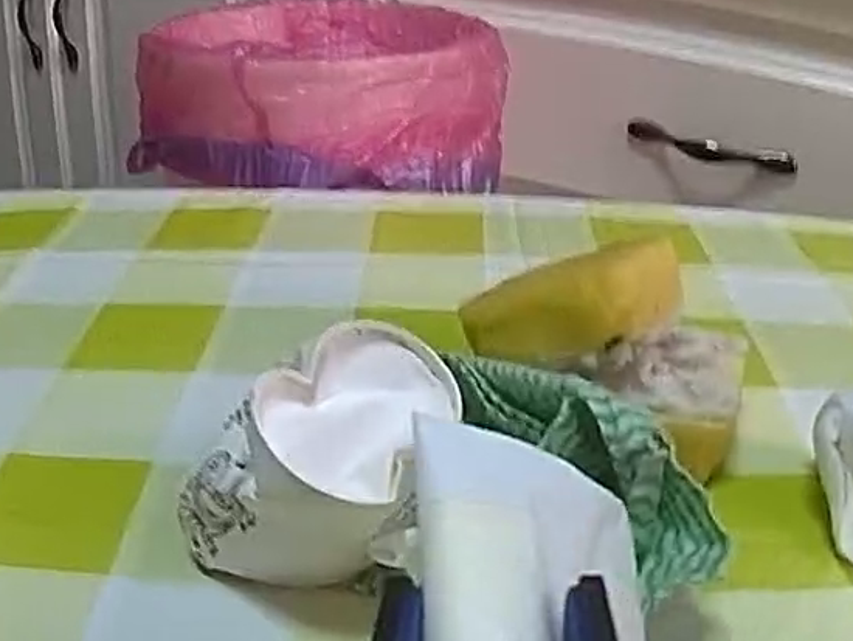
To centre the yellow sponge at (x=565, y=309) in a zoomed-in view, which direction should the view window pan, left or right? right
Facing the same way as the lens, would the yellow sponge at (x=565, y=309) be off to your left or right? right
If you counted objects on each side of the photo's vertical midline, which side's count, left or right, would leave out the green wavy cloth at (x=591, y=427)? left
